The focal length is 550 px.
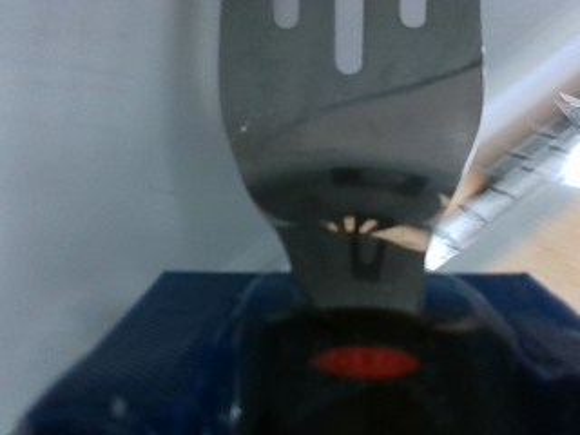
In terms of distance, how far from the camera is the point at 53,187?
0.152 metres

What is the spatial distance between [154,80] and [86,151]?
0.089 ft

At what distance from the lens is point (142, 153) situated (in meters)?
0.153

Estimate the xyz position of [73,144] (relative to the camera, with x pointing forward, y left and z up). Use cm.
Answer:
(15.2, 6.2, 2.0)

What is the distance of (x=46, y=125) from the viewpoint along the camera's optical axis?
15.1cm

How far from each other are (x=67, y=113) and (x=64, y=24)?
0.023m

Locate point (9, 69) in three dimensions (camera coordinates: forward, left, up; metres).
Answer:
(0.146, 0.076, 0.038)

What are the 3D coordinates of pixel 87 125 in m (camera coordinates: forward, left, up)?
(0.152, 0.058, 0.025)

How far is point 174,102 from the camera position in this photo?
0.506 feet

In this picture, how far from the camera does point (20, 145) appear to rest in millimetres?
150

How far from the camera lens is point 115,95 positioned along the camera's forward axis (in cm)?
15.3

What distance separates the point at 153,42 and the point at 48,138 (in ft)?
0.128

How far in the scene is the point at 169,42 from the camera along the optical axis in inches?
6.13

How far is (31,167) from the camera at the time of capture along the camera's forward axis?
15.1 cm

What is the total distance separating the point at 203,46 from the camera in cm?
15.6

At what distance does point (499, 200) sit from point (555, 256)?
0.083m

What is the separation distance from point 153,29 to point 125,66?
1.3 centimetres

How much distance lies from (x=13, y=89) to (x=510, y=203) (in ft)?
0.833
